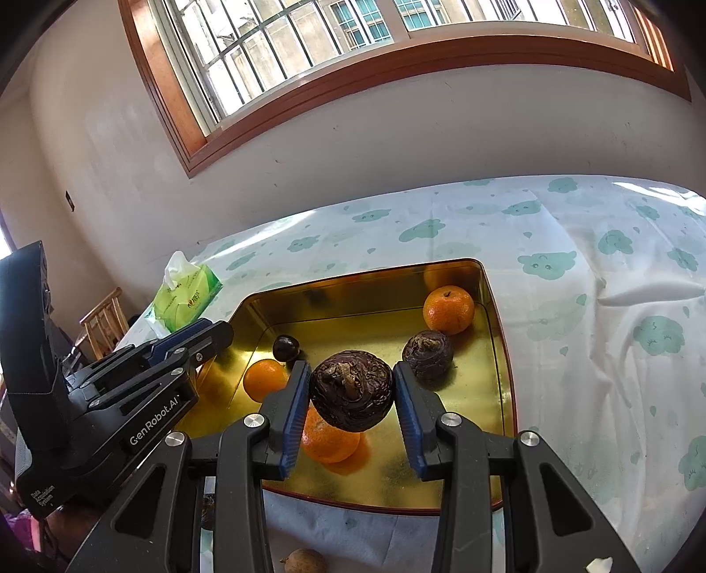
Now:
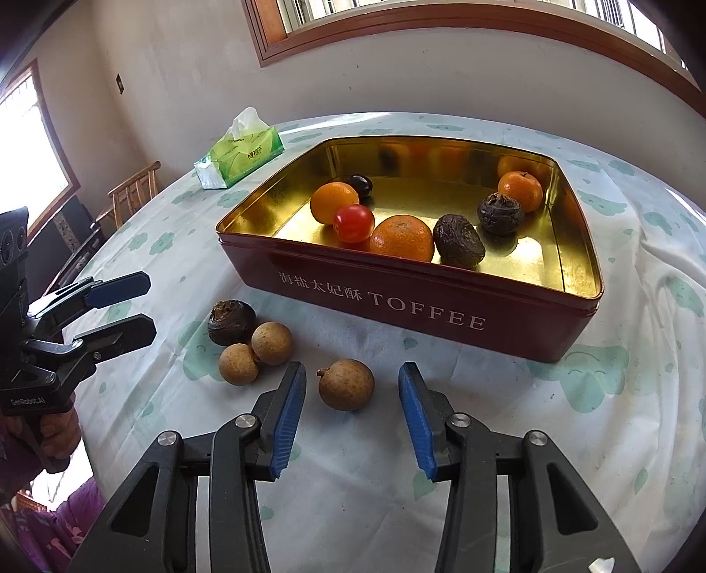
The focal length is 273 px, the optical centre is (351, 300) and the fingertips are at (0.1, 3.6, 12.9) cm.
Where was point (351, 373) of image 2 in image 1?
[302, 564]
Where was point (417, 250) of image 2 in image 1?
[336, 450]
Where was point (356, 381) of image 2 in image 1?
[307, 569]
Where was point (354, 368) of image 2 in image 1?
[303, 560]
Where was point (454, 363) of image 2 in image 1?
[389, 537]
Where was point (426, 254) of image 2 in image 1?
[344, 451]
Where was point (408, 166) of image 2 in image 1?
[337, 298]
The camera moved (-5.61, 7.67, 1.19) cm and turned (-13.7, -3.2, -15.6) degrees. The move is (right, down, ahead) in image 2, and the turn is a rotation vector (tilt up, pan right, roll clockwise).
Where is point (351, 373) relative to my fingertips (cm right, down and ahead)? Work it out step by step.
In image 1: (302, 564)
Lens distortion: too large to triangulate
Estimated depth: about 11.6 cm
Right of the camera = (x - centre x) * depth / focal length = (351 - 351) * 11.6 / 273 = 0.0 cm
Down from the camera = (y - centre y) * depth / focal length = (373 - 300) * 11.6 / 273 = 3.1 cm
Offset = (right, down, depth) - fingertips = (0.0, 3.1, 11.6) - (0.1, 3.6, 12.9) = (-0.1, -0.5, -1.3) cm
Between the fingers? yes
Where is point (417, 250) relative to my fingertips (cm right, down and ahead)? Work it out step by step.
In image 1: (336, 450)
Lens distortion: too large to triangulate
Estimated depth: about 15.4 cm
Right of the camera: about 3.9 cm
Down from the camera: about -2.9 cm
Offset = (right, down, depth) - fingertips = (3.9, -2.9, 15.4) - (0.1, 3.6, 12.9) = (3.8, -6.5, 2.5) cm
Between the fingers? no
